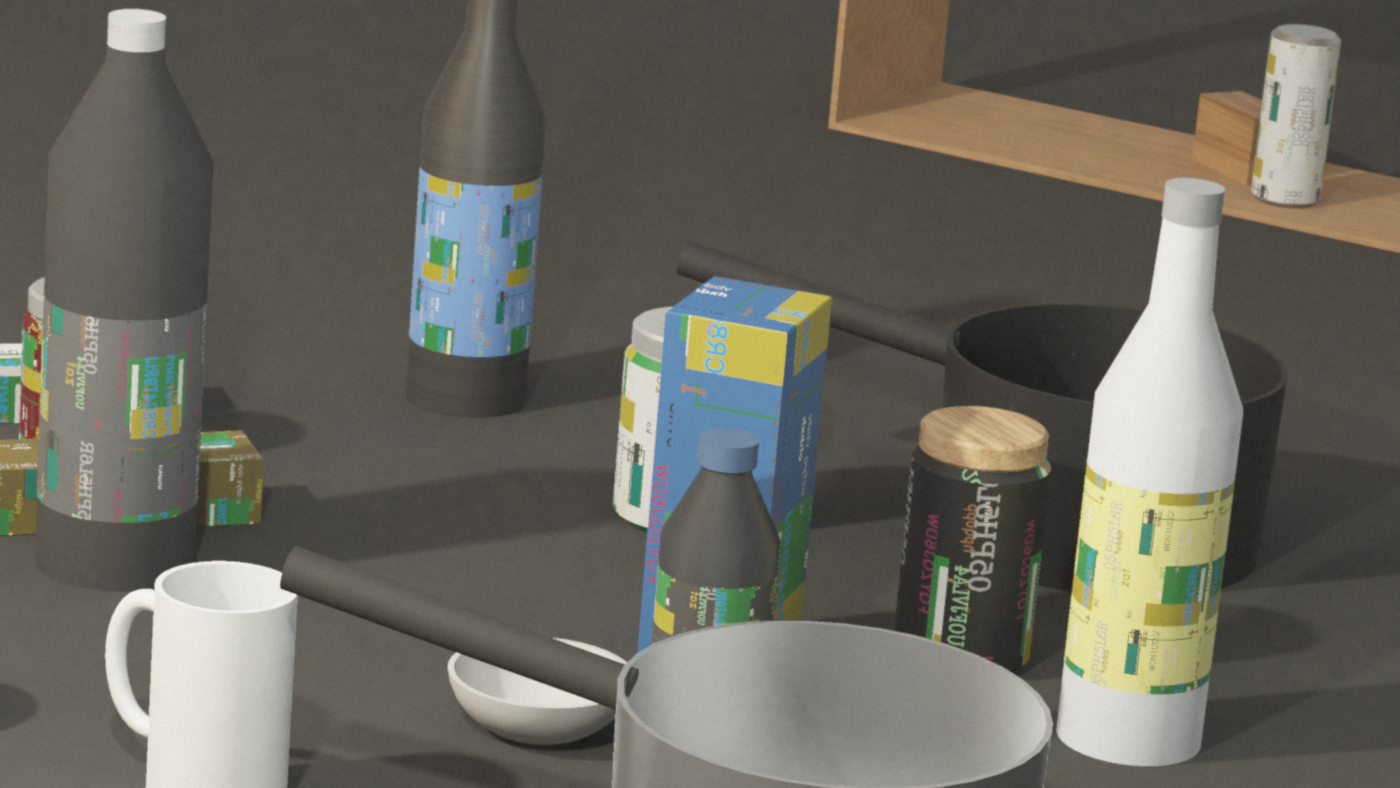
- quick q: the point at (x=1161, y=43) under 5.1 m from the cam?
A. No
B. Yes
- B.
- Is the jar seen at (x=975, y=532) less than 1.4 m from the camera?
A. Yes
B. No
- B.
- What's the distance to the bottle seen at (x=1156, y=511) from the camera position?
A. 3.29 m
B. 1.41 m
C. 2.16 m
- C.
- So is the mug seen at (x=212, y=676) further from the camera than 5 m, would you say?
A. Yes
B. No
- B.
